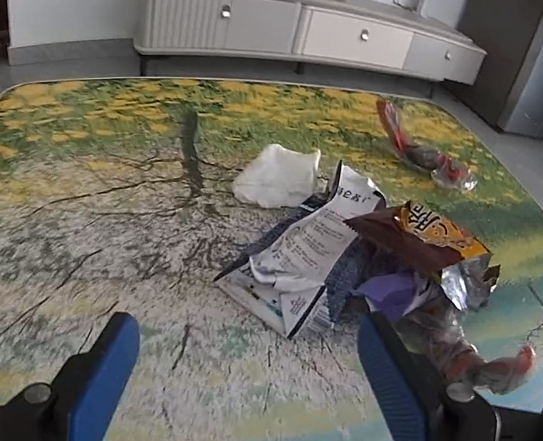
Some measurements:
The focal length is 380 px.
Comparing how far the printed table @ (57, 270) and the spot at pixel (357, 113) are from the camera, the nearer is the printed table @ (57, 270).
The camera sees the spot at pixel (396, 173) at a depth of 35 cm.
The depth at the spot at pixel (363, 230) is 22 cm.
The depth at the spot at pixel (125, 121) is 32 cm.
The spot at pixel (211, 93) lies at roughly 39 cm from the camera.
